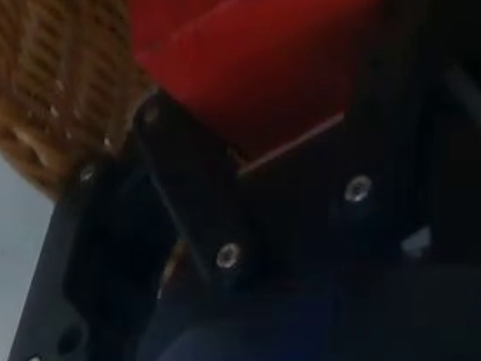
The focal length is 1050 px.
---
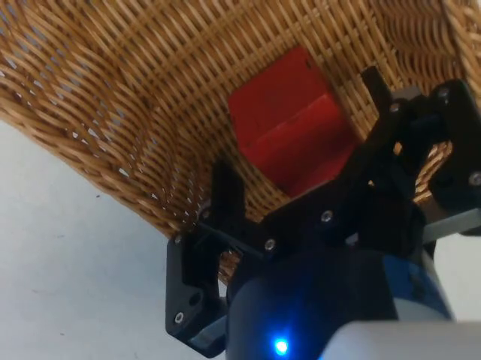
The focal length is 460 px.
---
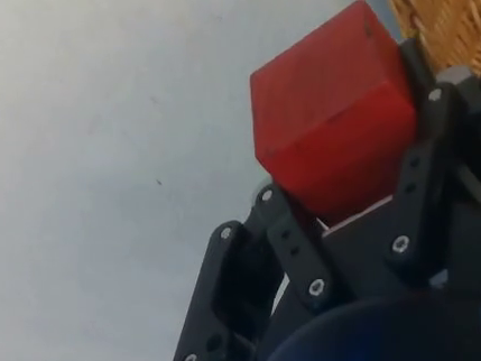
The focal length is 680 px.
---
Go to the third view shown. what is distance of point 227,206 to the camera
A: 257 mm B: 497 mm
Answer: B: 497 mm
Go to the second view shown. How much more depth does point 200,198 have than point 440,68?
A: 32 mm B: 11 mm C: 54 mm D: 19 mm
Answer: C: 54 mm
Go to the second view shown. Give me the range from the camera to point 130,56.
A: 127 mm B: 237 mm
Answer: B: 237 mm
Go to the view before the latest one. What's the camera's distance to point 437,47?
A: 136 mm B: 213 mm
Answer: B: 213 mm
